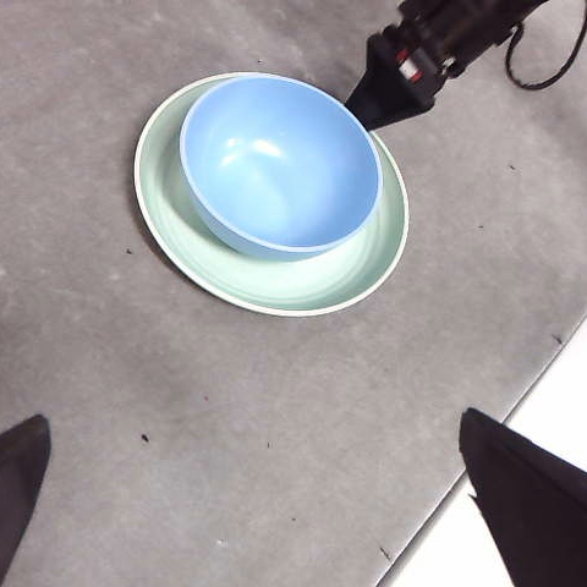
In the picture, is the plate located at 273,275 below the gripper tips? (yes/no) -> no
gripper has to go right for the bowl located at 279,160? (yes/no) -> yes
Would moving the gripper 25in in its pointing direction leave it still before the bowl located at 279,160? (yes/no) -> no
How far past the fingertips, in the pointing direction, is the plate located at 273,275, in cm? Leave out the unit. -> 25.8
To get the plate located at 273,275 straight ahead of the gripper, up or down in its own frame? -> down
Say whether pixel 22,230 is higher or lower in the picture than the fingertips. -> higher
